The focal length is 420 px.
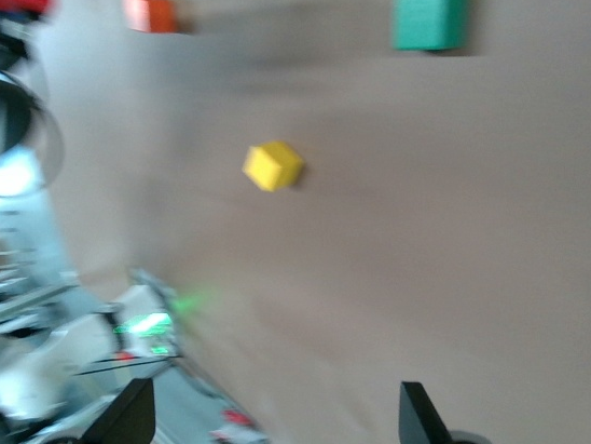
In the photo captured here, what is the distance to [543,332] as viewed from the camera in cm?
45.2

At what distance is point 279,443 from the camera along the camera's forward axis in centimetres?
95.4

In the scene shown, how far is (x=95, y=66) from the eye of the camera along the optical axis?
3.127 ft

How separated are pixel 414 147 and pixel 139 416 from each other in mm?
430

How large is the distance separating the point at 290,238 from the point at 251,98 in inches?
8.92

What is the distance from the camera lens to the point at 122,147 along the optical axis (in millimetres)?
992

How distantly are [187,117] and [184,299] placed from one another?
1.545 feet

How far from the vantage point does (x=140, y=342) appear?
3.627ft

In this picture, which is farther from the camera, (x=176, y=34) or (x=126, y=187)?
(x=126, y=187)

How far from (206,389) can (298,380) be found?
42.1cm

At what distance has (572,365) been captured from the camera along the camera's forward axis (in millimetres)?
441

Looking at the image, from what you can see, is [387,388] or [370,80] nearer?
[370,80]

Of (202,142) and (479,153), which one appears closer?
(479,153)

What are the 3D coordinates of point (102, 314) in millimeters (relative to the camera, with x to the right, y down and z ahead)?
(-489, 236, 1064)

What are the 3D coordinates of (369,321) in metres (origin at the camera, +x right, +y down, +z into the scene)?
(0.113, 0.152, 0.630)

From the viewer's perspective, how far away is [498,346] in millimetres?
494

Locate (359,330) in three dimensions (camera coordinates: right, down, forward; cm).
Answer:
(10.2, 17.0, 65.1)

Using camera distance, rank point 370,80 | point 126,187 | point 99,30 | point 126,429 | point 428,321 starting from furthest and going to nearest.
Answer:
point 126,187, point 99,30, point 428,321, point 370,80, point 126,429

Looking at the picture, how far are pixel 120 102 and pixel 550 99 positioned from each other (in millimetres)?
838

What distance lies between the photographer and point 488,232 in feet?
1.512

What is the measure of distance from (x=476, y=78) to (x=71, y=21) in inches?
36.12

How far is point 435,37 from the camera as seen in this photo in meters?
0.388

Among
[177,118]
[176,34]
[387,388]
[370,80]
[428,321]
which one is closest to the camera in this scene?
[370,80]
